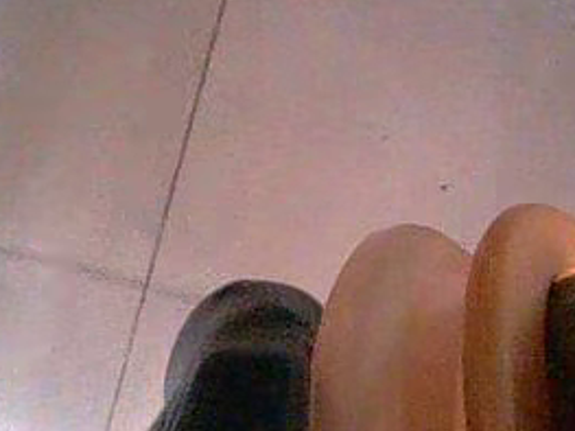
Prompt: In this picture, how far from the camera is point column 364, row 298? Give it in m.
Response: Roughly 0.090 m from the viewpoint.

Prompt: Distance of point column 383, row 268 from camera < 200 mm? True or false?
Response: true

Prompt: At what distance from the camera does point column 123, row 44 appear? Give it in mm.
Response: Estimated at 639 mm.

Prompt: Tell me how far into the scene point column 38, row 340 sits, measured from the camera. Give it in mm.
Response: Its depth is about 618 mm.

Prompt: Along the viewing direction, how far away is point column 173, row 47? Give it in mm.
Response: Its depth is about 643 mm.

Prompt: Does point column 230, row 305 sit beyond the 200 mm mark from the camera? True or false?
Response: false

